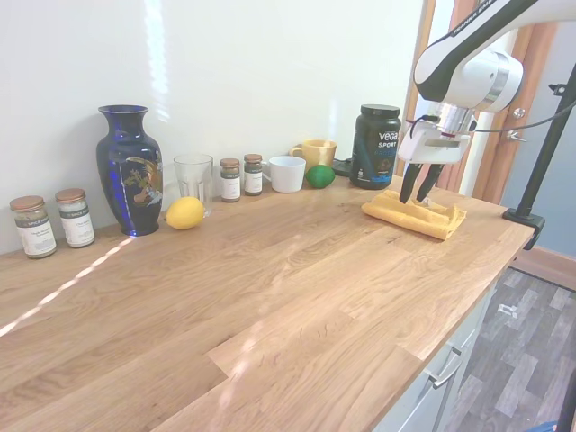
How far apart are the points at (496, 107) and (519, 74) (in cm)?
5.8
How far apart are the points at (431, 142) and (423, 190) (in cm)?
13.8
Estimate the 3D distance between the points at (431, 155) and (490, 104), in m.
0.154
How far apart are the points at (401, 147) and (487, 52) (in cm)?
20.9
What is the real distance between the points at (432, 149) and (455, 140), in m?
0.082
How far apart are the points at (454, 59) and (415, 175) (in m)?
0.261
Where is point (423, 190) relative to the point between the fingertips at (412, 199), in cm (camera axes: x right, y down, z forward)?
2.7, -2.1, 0.6
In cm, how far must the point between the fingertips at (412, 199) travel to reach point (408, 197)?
3.7
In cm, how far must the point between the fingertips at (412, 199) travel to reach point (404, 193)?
3.9
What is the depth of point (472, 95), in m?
0.591
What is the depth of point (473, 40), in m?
0.505
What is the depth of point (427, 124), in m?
0.701
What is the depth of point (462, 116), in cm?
69.0
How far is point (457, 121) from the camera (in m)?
0.694
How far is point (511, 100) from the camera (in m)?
0.593
